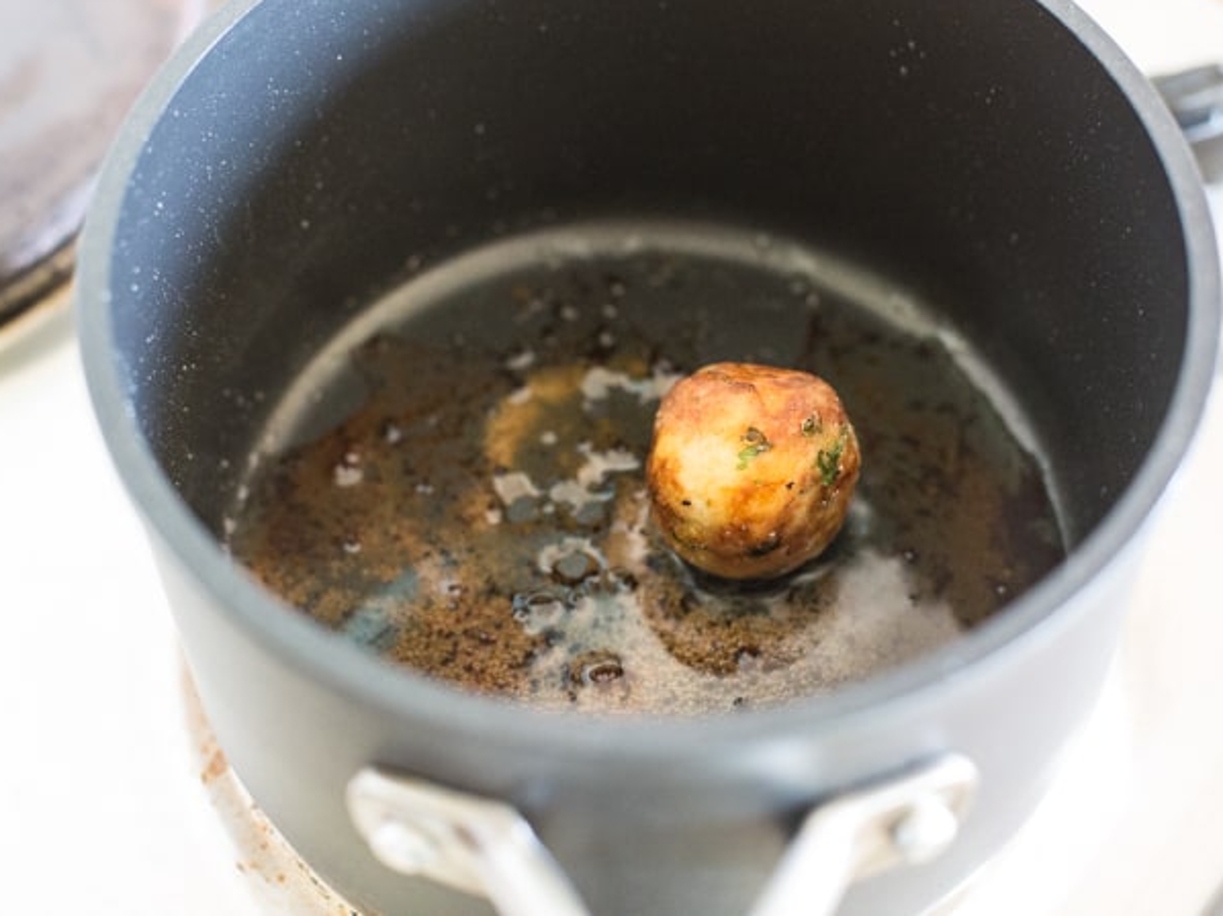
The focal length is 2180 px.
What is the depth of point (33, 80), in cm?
48.4
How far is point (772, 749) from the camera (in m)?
0.304
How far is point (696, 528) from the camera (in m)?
0.417
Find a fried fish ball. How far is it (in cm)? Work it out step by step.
Position in the image: (751, 469)
Opposite edges: (720, 575), (780, 369)
Span in pixels = sqrt((780 - 720)**2 + (575 - 369)**2) = 215 px
Physical span ~ 4.1 cm
Distance from the camera = focal length * physical span / span in pixels = 2180 * 4.1 / 215 = 41.6 cm
